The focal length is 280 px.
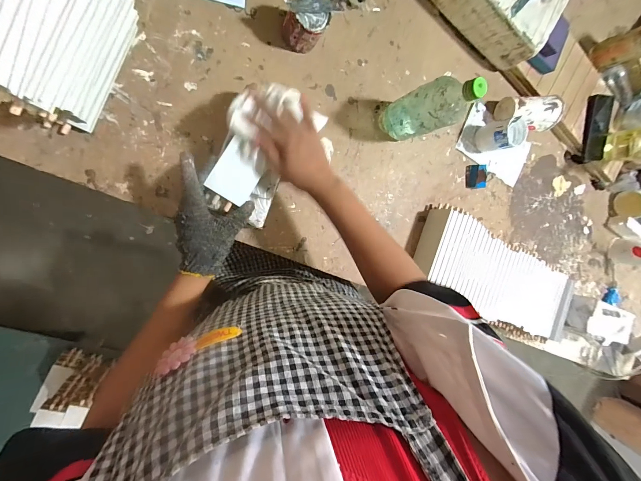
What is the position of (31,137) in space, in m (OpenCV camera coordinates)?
(-0.407, -0.145, 0.400)

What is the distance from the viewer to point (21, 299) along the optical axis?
41.73 inches

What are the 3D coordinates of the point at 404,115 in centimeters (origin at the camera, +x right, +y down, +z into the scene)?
(15.9, -23.7, 54.1)

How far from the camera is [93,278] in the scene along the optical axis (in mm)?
1123

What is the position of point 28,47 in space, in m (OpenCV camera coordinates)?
(-0.269, -0.178, 0.262)

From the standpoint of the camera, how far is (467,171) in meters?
0.716

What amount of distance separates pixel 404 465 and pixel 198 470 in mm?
126

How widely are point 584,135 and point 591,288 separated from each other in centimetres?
54.3

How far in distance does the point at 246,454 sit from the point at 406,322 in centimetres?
18.4

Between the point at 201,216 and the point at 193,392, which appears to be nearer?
the point at 193,392

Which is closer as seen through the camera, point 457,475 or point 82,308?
point 457,475

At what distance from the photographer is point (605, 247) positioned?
3.569 ft

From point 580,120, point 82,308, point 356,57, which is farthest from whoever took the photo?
point 82,308

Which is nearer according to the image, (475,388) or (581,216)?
(475,388)

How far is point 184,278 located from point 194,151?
0.713ft

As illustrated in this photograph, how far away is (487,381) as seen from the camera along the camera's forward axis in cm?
23.6

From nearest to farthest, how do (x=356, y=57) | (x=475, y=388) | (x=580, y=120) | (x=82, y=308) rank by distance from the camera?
(x=475, y=388)
(x=356, y=57)
(x=580, y=120)
(x=82, y=308)

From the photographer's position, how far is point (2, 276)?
1.043m

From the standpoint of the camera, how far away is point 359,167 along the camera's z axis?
59.8 cm

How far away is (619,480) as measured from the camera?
0.168 m

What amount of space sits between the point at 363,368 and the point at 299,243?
35.1 centimetres

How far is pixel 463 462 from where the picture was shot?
0.180m

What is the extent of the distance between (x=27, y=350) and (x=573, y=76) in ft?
6.400
